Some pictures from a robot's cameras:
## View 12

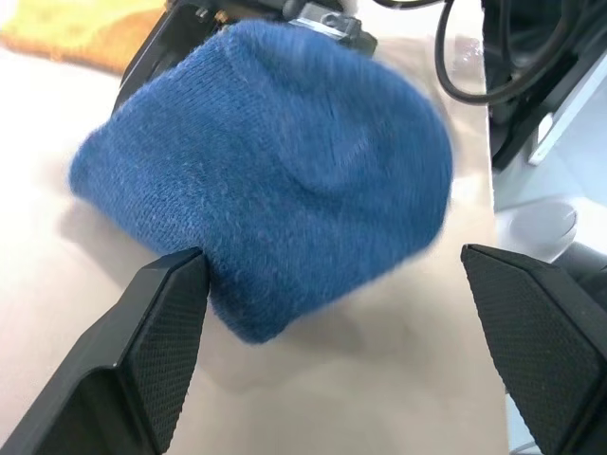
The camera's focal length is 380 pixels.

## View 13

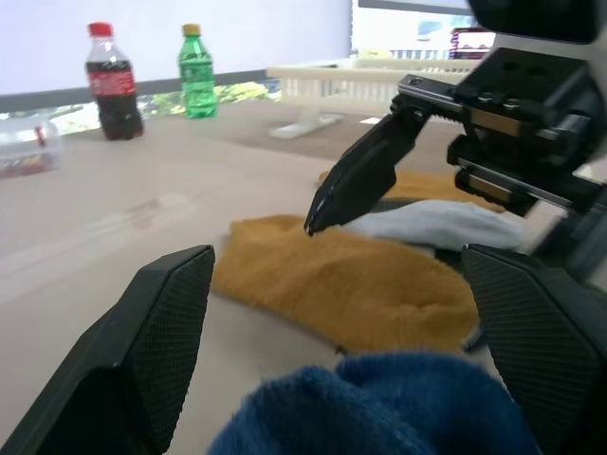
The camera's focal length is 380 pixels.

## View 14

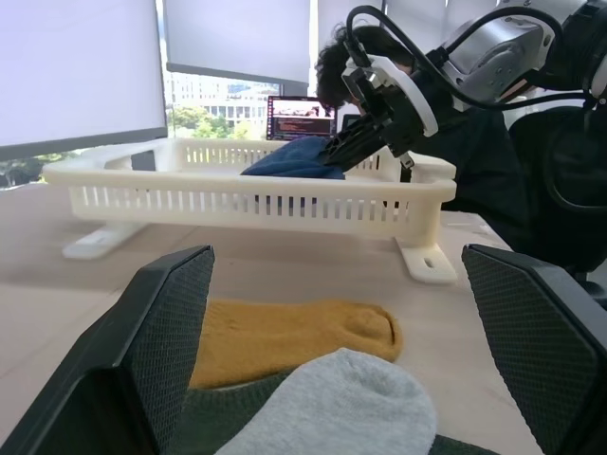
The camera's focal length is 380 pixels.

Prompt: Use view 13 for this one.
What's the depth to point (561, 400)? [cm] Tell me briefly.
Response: The camera sees point (561, 400) at a depth of 6.5 centimetres.

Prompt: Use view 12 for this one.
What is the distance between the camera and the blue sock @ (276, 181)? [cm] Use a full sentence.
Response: The estimated depth of the blue sock @ (276, 181) from the camera is 10.0 centimetres.

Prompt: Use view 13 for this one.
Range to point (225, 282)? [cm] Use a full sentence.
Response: Seen from the camera, point (225, 282) lies at a depth of 21.5 centimetres.

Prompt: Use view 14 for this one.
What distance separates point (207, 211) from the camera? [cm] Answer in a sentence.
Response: The distance from the camera to point (207, 211) comes out to 31.5 centimetres.

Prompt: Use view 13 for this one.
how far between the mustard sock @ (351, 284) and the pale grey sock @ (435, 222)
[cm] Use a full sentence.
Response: The segment joining the mustard sock @ (351, 284) and the pale grey sock @ (435, 222) has a length of 9.8 centimetres.

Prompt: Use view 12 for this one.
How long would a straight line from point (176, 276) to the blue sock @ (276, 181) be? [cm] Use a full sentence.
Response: The direct distance between point (176, 276) and the blue sock @ (276, 181) works out to 3.7 centimetres.

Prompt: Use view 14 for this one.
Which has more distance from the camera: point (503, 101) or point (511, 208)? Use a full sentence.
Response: Out of point (511, 208) and point (503, 101), the one further from the camera is point (511, 208).

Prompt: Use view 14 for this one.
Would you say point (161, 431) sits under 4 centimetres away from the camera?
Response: No

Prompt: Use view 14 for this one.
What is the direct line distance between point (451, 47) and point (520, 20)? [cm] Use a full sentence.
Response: A string stretched from point (451, 47) to point (520, 20) would measure 5.2 centimetres.

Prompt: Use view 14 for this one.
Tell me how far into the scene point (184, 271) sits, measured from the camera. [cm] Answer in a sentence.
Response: The distance from the camera to point (184, 271) comes out to 8.2 centimetres.

